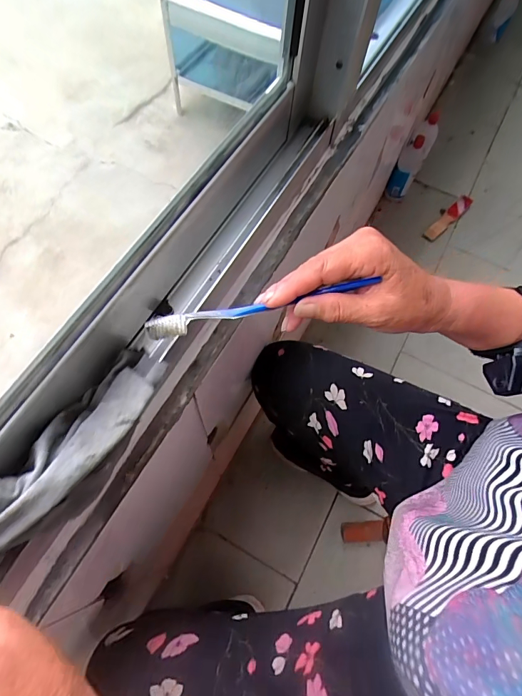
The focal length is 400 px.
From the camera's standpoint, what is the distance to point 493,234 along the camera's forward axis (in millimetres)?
1321

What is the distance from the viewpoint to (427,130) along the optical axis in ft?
3.970

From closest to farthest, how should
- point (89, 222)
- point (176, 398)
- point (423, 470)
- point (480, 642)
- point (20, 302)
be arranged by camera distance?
point (480, 642) < point (176, 398) < point (423, 470) < point (20, 302) < point (89, 222)

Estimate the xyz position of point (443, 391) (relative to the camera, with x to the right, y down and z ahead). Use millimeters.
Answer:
(479, 115, 1058)

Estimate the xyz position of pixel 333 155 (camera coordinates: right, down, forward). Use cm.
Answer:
(8.8, -23.4, 48.9)

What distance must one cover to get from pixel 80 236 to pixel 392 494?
139.6 centimetres

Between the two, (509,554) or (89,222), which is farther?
(89,222)

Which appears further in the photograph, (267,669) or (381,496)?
(381,496)

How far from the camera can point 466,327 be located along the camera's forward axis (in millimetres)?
326

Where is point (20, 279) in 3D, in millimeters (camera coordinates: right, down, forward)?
(-825, -233, 1384)

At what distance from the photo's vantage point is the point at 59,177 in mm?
1547

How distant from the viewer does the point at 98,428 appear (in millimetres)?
289

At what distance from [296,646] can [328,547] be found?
1.536ft

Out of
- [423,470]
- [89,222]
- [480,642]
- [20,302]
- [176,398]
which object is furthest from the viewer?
[89,222]

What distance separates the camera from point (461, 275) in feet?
4.385

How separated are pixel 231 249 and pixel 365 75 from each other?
33.0 cm

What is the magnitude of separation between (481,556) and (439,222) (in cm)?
115.9

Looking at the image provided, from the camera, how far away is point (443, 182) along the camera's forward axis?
140.6cm

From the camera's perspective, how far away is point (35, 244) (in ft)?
4.741

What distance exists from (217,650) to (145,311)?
332 millimetres

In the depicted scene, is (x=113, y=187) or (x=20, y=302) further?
(x=113, y=187)

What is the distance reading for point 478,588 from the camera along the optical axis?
27.3 centimetres

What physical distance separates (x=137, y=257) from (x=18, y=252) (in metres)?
1.386
